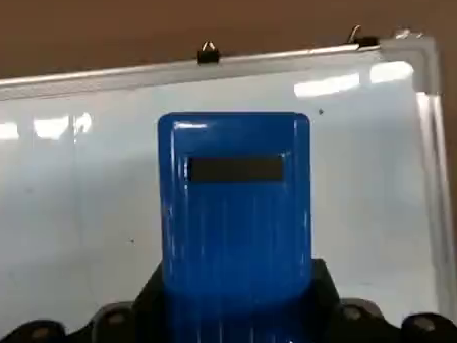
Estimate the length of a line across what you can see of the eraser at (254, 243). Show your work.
Real span ≈ 4.8 cm
Edge pixels: (161, 246), (311, 242)
Apparent span = sqrt((311 - 161)^2 + (246 - 242)^2) = 150 px
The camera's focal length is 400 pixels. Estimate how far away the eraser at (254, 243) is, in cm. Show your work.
Distance = focal length * real span / apparent span = 400 * 4.8 / 150 = 12.8 cm
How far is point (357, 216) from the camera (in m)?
0.31
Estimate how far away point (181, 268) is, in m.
0.12
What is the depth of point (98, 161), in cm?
29.3
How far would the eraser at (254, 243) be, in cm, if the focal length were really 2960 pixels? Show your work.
Distance = focal length * real span / apparent span = 2960 * 4.8 / 150 = 94.7 cm
